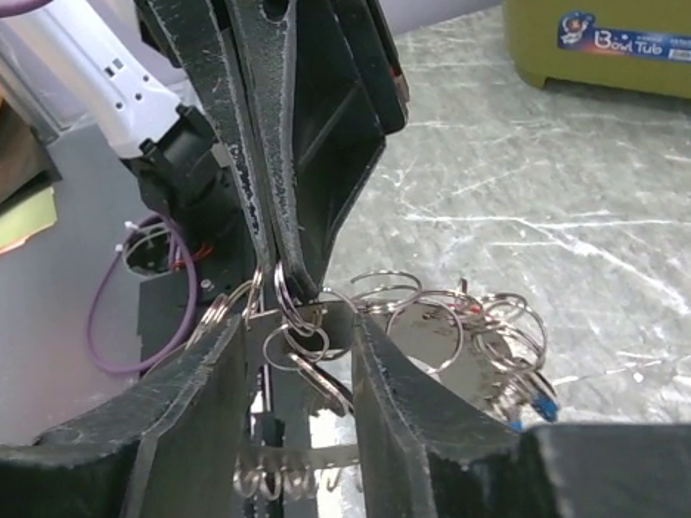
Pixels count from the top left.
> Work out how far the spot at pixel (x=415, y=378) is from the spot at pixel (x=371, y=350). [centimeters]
About 1.7 centimeters
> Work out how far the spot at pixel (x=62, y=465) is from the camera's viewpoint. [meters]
About 0.046 meters
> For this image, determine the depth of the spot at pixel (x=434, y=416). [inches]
About 3.2 inches
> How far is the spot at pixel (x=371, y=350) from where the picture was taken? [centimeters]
About 11.5 centimeters
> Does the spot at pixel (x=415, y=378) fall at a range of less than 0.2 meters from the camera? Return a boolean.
True
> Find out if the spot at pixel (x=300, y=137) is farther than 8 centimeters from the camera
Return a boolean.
True
